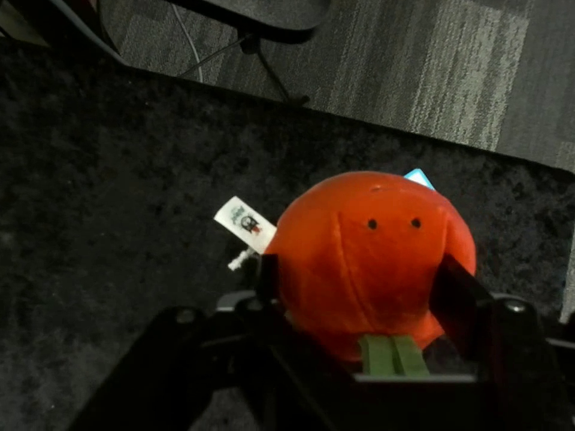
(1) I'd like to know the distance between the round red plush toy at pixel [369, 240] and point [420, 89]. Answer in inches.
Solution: Roughly 49.7 in
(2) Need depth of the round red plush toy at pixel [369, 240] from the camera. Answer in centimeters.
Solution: Roughly 14.8 cm
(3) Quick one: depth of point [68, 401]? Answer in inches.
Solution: Roughly 8.1 in
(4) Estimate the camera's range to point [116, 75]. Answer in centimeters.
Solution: Roughly 21.4 cm
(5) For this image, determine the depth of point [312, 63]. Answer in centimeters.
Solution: Roughly 125.7 cm
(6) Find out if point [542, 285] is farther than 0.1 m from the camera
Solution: Yes
